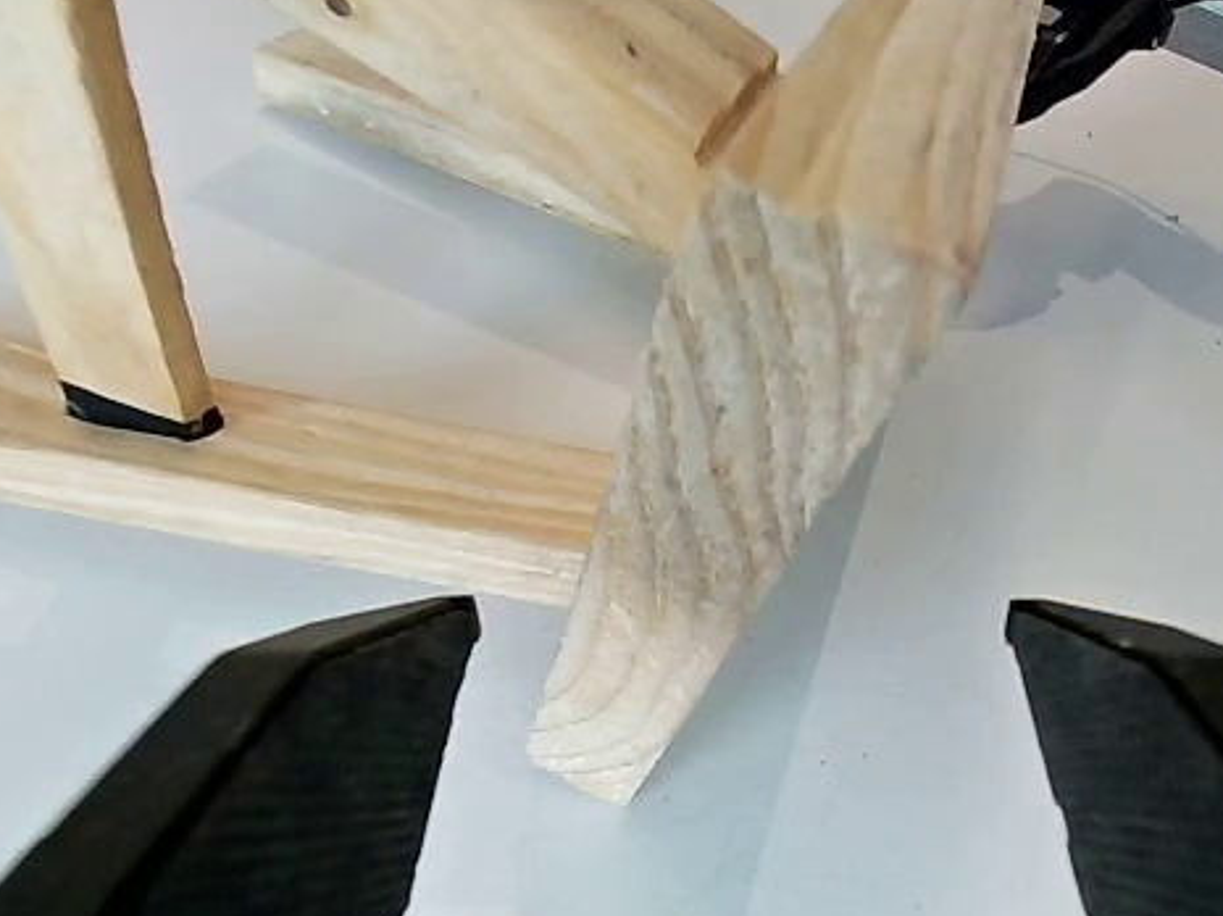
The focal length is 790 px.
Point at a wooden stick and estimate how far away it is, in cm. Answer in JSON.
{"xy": [840, 232], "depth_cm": 7.7}
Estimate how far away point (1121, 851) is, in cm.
7.6
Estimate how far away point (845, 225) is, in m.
0.077
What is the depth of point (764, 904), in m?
0.165
